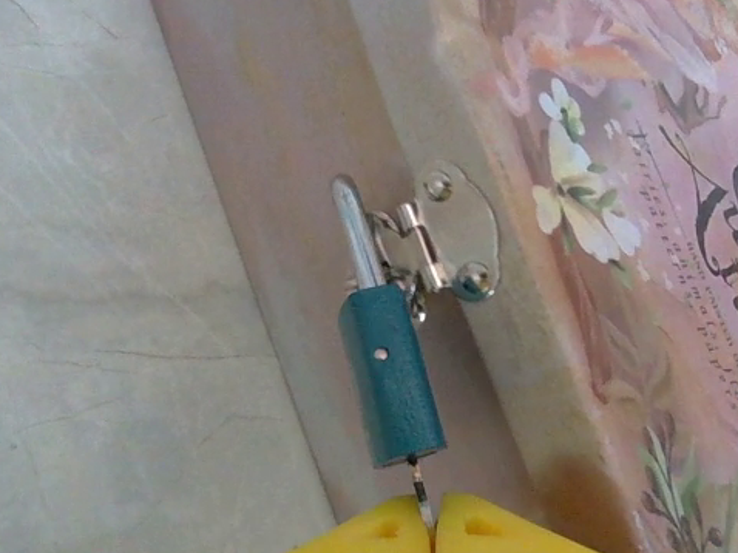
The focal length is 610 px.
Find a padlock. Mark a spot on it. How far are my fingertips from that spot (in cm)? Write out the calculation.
Where the fingertips would meet: at (433, 532), depth ≈ 9.3 cm
Padlock: at (403, 431), depth ≈ 8.2 cm
Forward = object depth - fingertip depth = 8.2 - 9.3 = -1.1 cm
Right of the fingertips ≈ -0.4 cm
Down from the fingertips ≈ -1.8 cm
Total distance = √(forward² + right² + down²) = √((-1.1)² + (-0.4)² + (-1.8)²) = 2.1 cm
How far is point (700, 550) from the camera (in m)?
0.095
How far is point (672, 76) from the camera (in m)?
0.146
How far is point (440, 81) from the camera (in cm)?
9.4
